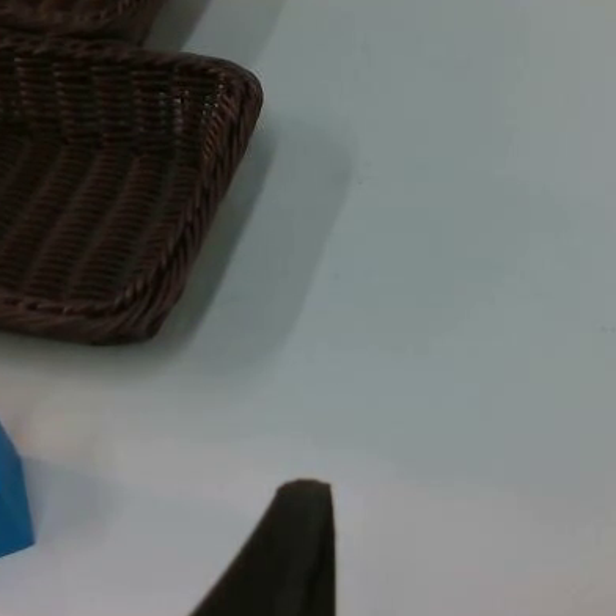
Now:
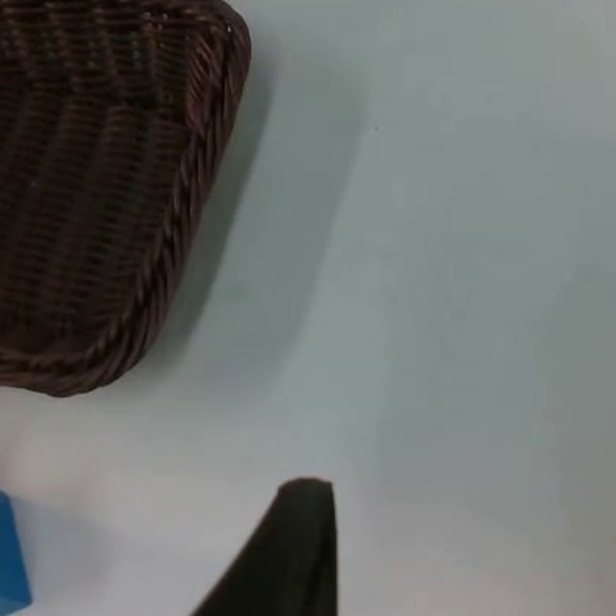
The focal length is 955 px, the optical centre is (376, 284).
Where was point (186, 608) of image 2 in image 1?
[181, 547]
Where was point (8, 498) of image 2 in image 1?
[19, 457]
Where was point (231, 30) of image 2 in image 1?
[248, 84]
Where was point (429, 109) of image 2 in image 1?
[405, 170]
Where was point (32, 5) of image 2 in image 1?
[78, 69]
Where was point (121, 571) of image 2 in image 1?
[122, 516]
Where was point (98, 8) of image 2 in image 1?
[135, 71]
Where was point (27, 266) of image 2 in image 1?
[53, 269]
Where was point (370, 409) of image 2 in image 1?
[353, 388]
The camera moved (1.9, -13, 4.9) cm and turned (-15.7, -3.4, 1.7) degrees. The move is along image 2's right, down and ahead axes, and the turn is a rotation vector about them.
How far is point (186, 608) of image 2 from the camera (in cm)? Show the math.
Match in image 1: (181, 547)
Lens distortion: small
Corrected for the turn = (181, 547) rotated by (15.7, 3.4, -1.7) degrees = (249, 282)
Disparity in y = 282 − 608 = -326 px
Pixels from centre = 282 − 284 = -2 px
Depth = (focal length × move down − pixels from centre × move ahead) / disparity = (955 × (-13) − (-2) × 4.9) / (-326) = (-12415 − (-9.8)) / (-326) = -12405.2 / (-326) = 38.1 cm
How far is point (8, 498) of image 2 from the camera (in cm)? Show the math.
Match in image 1: (19, 457)
Lens distortion: small
Corrected for the turn = (19, 457) rotated by (15.7, 3.4, -1.7) degrees = (88, 202)
Disparity in y = 202 − 498 = -296 px
Pixels from centre = 202 − 284 = -82 px
Depth = (focal length × move down − pixels from centre × move ahead) / disparity = (955 × (-13) − (-82) × 4.9) / (-296) = (-12415 − (-401.8)) / (-296) = -12013.2 / (-296) = 40.6 cm
